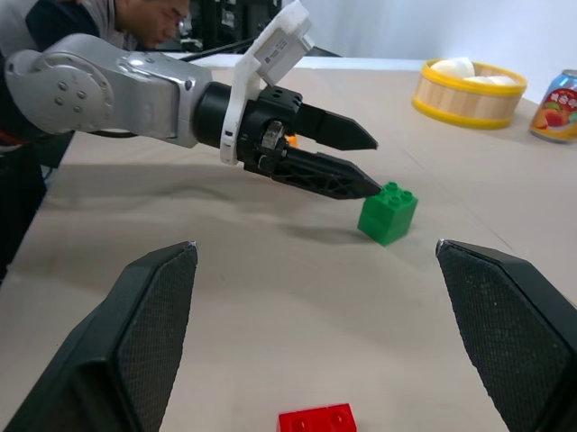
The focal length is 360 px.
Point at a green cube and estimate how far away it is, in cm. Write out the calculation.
Location: (388, 211)
Endpoints: (373, 239), (401, 189)
Apparent size = √((401 − 373)² + (239 − 189)²) = 57 px
Real size ≈ 4.7 cm
Depth = focal length × real size / apparent size = 360 × 4.7 / 57 = 29.7 cm
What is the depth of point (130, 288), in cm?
7.0
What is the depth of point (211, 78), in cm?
26.4
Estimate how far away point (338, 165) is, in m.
0.26
